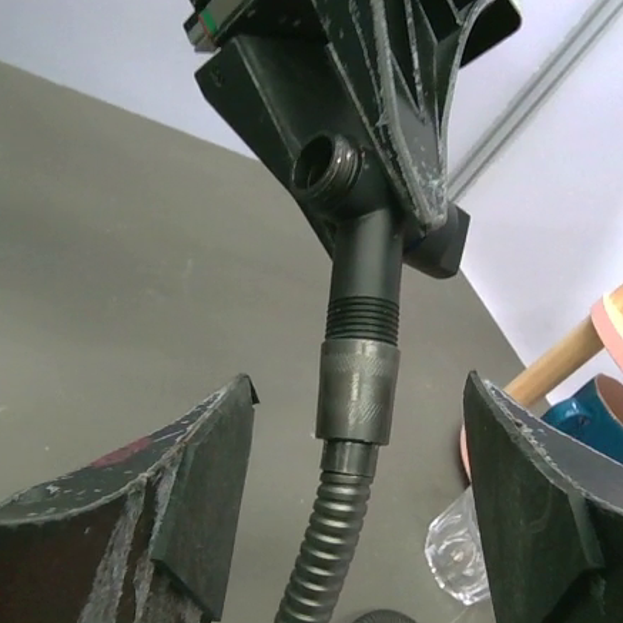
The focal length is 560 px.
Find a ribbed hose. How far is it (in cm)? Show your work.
Pixel: (341, 503)
Opposite edges: (296, 558), (345, 574)
Size in pixels = √((345 - 296)² + (574 - 558)²) = 52 px
True size ≈ 1.2 cm
Distance from the camera = focal length × true size / size in pixels = 560 × 1.2 / 52 = 12.9 cm
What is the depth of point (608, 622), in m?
0.067
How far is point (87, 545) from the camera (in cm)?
6.1
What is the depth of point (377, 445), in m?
0.144
